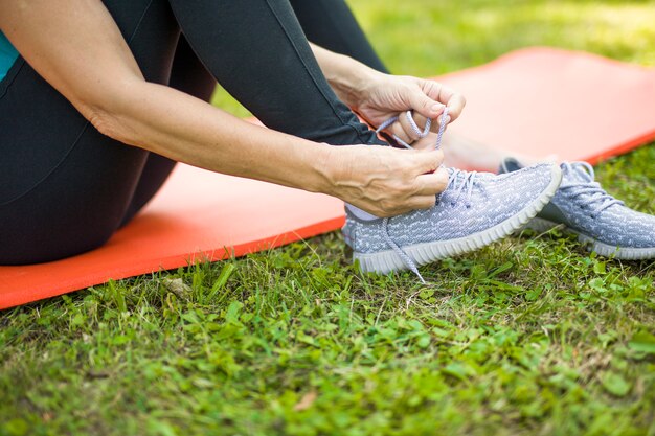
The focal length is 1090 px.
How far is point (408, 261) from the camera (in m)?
1.290
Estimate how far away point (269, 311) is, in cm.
123.7
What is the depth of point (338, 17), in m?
1.464
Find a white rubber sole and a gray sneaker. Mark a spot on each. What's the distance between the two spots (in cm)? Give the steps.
White rubber sole: at (461, 243), depth ≈ 125.8 cm
Gray sneaker: at (453, 219), depth ≈ 126.2 cm
Offset across the image ≈ 2.9 cm
Depth offset = 126.2 - 125.8 = 0.4 cm
Straight-line distance = sqrt(offset across the image^2 + depth offset^2) = sqrt(2.9^2 + 0.4^2) = 2.9 cm
